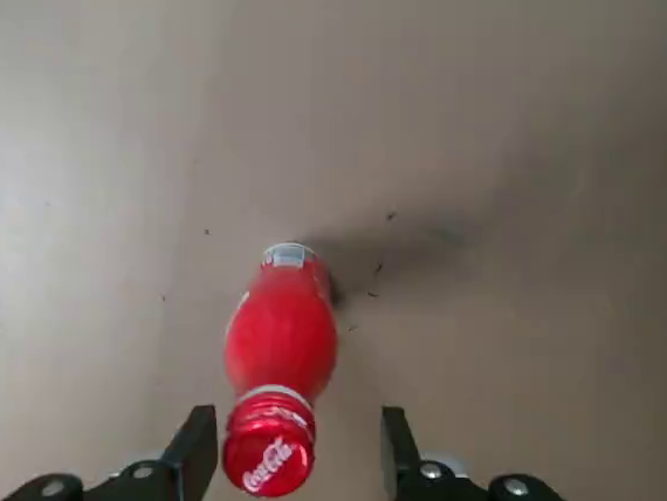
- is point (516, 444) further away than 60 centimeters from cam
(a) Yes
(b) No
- (b)
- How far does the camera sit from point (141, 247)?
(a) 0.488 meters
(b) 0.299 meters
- (b)
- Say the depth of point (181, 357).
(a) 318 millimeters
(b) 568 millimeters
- (a)
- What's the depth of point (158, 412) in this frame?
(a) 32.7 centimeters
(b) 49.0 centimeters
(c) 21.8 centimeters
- (a)
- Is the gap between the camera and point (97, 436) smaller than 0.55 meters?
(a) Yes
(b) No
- (a)
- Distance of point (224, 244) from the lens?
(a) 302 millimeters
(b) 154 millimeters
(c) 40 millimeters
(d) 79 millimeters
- (a)
